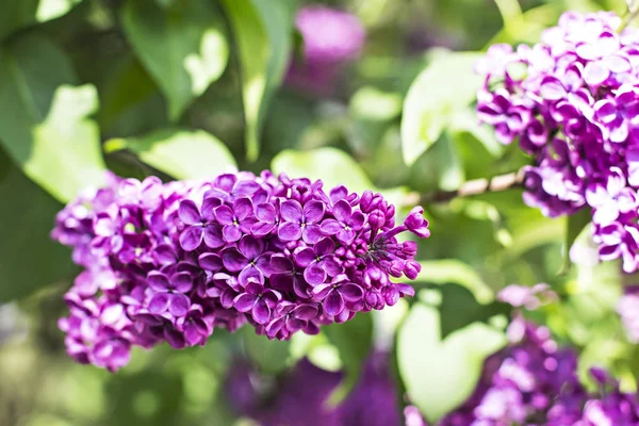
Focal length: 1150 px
In this picture, how far from the camera is the brown branch, in millimeters? Format: JSON
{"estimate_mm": 493}
How far off is the sunlit leaf near (179, 152) from whoever took this picture, in millimeters? Format: JSON
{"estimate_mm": 484}
